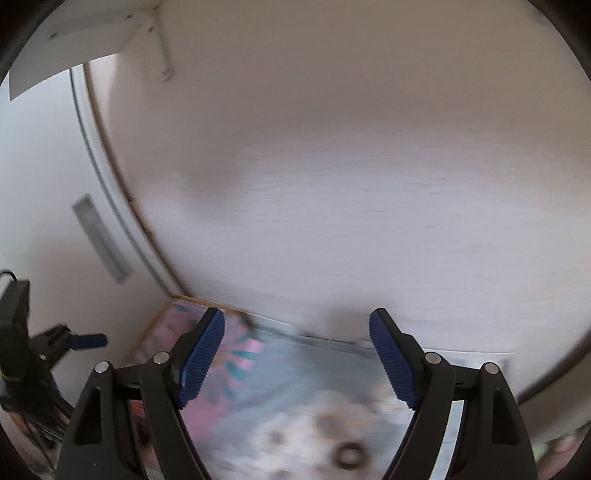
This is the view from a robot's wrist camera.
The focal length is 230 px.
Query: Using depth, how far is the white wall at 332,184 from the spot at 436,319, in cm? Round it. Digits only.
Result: 21
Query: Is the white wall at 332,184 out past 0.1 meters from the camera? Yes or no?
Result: yes
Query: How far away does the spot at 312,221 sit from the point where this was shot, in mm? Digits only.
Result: 231
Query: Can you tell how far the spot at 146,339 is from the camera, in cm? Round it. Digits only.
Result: 37
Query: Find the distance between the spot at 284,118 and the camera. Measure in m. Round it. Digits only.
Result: 0.17
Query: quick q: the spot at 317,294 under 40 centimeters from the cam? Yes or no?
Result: yes
